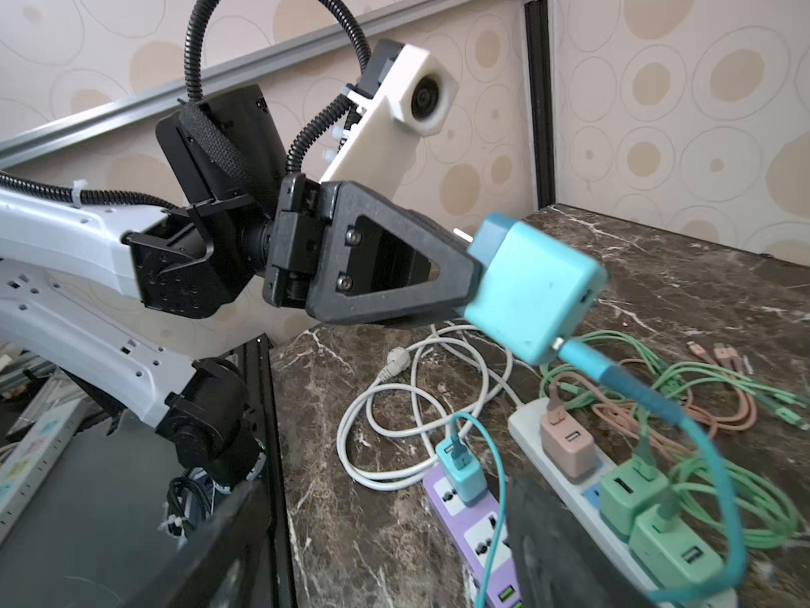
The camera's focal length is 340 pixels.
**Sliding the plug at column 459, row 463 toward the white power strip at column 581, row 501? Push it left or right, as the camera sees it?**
right

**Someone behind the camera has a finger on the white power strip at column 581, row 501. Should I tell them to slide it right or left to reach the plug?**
left

